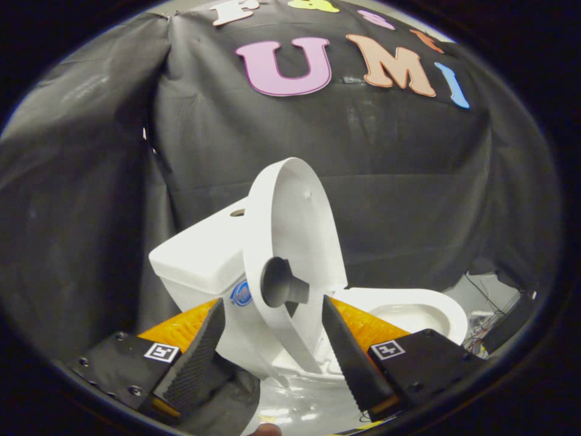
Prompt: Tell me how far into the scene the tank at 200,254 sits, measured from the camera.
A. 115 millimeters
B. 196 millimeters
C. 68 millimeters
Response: B

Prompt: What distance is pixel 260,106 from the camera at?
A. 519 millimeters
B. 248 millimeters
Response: A

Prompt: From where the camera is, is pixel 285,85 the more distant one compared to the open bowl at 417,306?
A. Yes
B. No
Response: A

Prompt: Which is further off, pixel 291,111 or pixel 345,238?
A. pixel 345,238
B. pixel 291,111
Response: A

